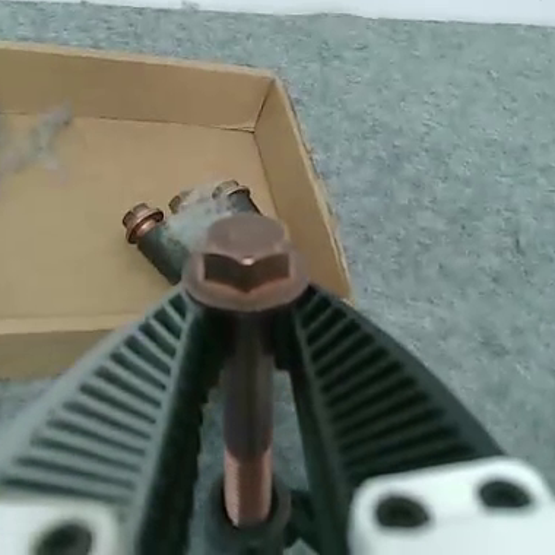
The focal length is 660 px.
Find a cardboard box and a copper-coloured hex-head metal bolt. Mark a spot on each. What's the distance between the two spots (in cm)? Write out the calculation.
Cardboard box: pixel (40, 273), depth ~ 34.6 cm
Copper-coloured hex-head metal bolt: pixel (140, 218), depth ~ 35.0 cm
Difference in the image plane ~ 5.9 cm
Depth difference = 35.0 - 34.6 = 0.4 cm
Straight-line distance = sqrt(difference in the image plane**2 + depth difference**2) = sqrt(5.9**2 + 0.4**2) = 5.9 cm
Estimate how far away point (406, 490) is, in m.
0.075
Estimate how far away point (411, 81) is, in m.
0.541
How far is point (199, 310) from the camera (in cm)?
11.8
